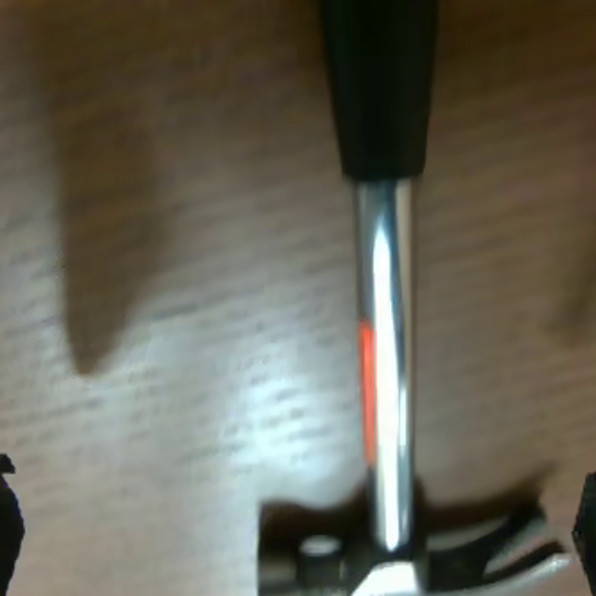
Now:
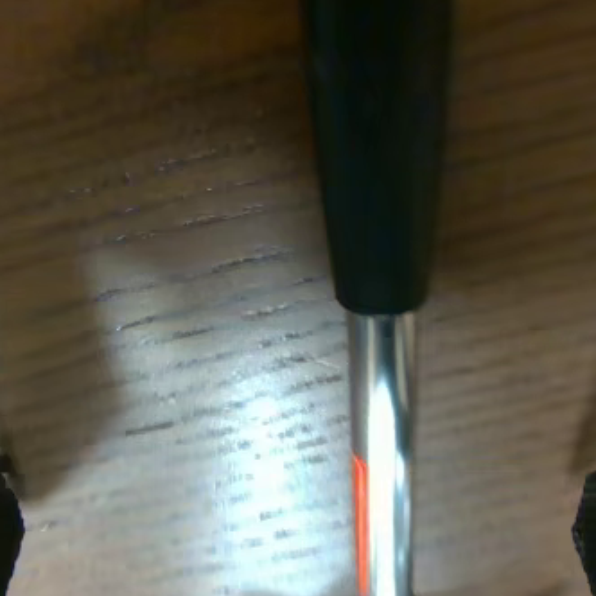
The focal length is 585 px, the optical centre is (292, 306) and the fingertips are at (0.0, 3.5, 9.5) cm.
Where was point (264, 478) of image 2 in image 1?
[280, 360]
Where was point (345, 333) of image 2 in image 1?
[350, 207]
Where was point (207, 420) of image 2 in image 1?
[228, 304]
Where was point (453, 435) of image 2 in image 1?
[450, 315]
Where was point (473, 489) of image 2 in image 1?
[469, 371]
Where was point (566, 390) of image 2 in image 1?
[553, 270]
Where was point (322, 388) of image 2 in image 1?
[333, 270]
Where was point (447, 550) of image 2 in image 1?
[446, 431]
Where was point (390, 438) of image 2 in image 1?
[393, 313]
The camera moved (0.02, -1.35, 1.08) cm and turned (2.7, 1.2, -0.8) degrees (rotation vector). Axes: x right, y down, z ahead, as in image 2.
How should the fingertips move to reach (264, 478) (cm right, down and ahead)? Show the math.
Match in image 1: (280, 360)
Lens distortion: small
Without the rotation = (280, 360) rotated by (-2.7, -1.2, 0.8) degrees = (267, 388)
Disparity in y = 388 - 478 = -90 px
Pixels from centre = 388 - 306 = 82 px
Depth = (focal length * move down - pixels from centre * move ahead) / disparity = (585 * (-1.35) - 82 * 1.08) / (-90) = (-789.75 - 88.56) / (-90) = -878.31 / (-90) = 9.8 cm
Right of the camera = (x - centre x) * depth / focal length = (264 - 292) * 9.8 / 585 = -0.5 cm
Down from the camera = (y - centre y) * depth / focal length = (478 - 306) * 9.8 / 585 = 2.9 cm
Offset = (right, down, depth) - fingertips = (-0.5, 2.9, 9.8) - (0.0, 3.5, 9.5) = (-0.5, -0.6, 0.3) cm
Would closing now pinch that exact spot? maybe
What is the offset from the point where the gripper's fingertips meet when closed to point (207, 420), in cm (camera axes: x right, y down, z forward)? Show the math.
Match in image 1: (228, 304)
Lens distortion: small
Without the rotation = (228, 304) rotated by (-2.7, -1.2, 0.8) degrees = (215, 331)
Disparity in y = 331 - 420 = -89 px
Pixels from centre = 331 - 306 = 25 px
Depth = (focal length * move down - pixels from centre * move ahead) / disparity = (585 * (-1.35) - 25 * 1.08) / (-89) = (-789.75 - 27) / (-89) = -816.75 / (-89) = 9.2 cm
Right of the camera = (x - centre x) * depth / focal length = (207 - 292) * 9.2 / 585 = -1.3 cm
Down from the camera = (y - centre y) * depth / focal length = (420 - 306) * 9.2 / 585 = 1.8 cm
Offset = (right, down, depth) - fingertips = (-1.3, 1.8, 9.2) - (0.0, 3.5, 9.5) = (-1.3, -1.7, -0.3) cm
Would closing now pinch that exact spot? maybe
